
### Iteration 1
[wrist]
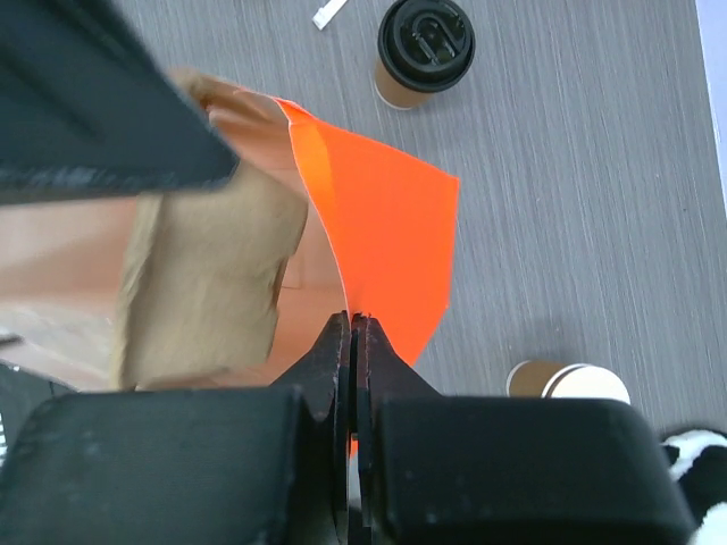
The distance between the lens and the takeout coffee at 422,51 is 386 millimeters.
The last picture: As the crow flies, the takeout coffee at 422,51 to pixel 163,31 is 263 millimeters.
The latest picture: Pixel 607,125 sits 537 millimeters from the camera.

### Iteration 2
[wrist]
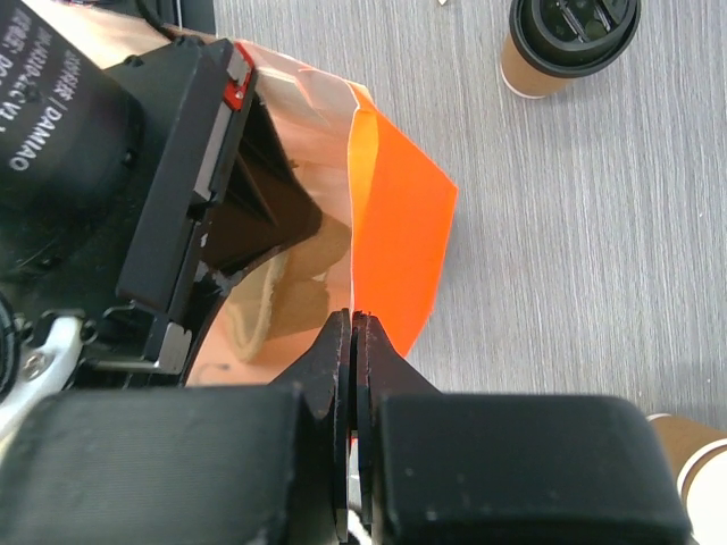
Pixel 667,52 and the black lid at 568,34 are 168 millimeters apart.
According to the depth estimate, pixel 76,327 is 91 millimeters from the camera.
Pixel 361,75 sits 415 millimeters from the camera.

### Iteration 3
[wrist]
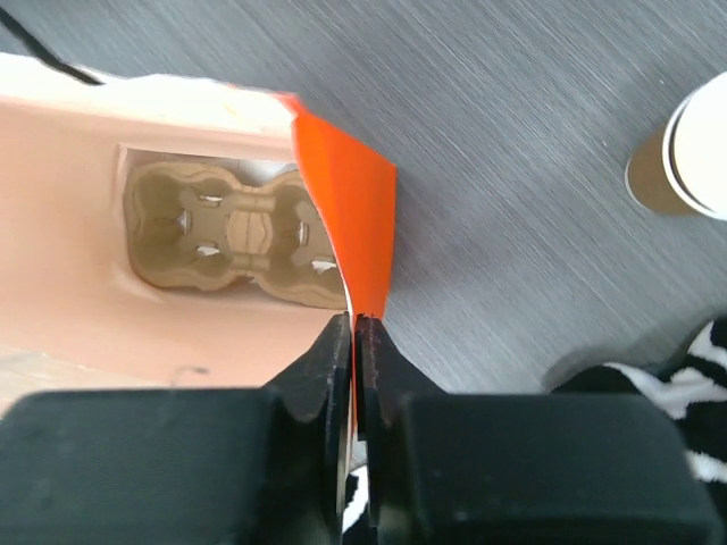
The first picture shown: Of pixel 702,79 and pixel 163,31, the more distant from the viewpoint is pixel 702,79.
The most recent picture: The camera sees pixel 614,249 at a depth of 362 millimeters.

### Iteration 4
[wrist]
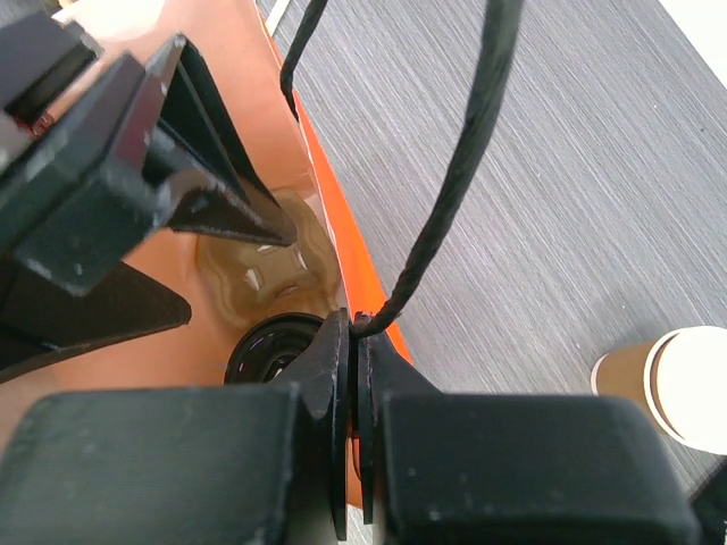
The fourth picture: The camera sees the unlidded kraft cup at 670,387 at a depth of 311 millimeters.
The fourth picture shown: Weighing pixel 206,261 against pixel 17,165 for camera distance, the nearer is pixel 17,165.
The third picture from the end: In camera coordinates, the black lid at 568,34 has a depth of 307 millimeters.
